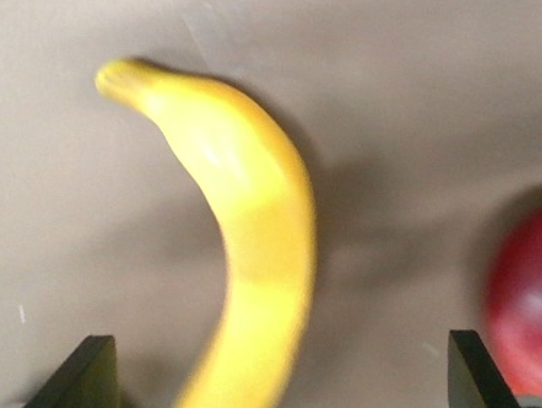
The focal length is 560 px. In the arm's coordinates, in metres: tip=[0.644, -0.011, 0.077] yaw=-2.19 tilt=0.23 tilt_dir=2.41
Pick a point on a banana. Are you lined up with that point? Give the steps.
Banana: at (242, 257)
Spot straight below the gripper: (296, 252)
Error right in the picture ≈ -0.021 m
Error up in the picture ≈ -0.001 m
Picture right, in the arm's axes = (cos(yaw), sin(yaw)) = (cos(-2.19), sin(-2.19)) = (-0.580, -0.814)
Picture up, in the arm's axes = (-sin(yaw), cos(yaw)) = (0.814, -0.580)
Move = error right × picture right + error up × picture up = -0.021 × (-0.580, -0.814) + (-0.001) × (0.814, -0.580) = (0.011, 0.018) m
Goal = tip + move = (0.644, -0.011) + (0.011, 0.018) = (0.655, 0.007) m
Distance to move = √(0.011² + 0.018²) = 0.021 m
Lined up (within 0.02 m)? 0.021 ≥ 0.02, so no
